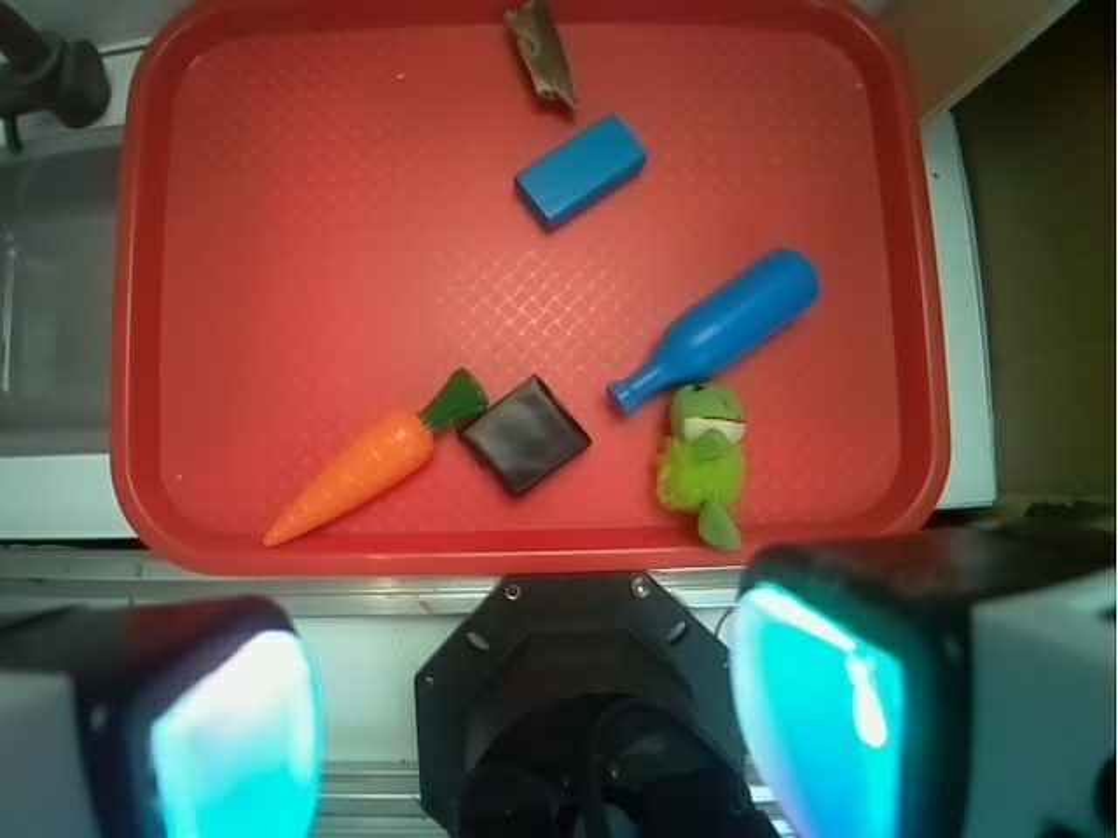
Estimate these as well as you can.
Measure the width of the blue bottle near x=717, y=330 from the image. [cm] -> About 3.3 centimeters, judging by the image.
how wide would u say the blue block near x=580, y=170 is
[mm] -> 33 millimeters wide.
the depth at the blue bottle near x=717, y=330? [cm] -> Depth: 26.4 centimeters.
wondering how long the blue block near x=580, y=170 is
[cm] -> close to 6.4 centimeters
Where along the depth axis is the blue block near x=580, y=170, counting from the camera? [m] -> Somewhere near 0.279 meters.
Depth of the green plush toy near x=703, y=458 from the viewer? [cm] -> About 25.0 centimeters from the camera.
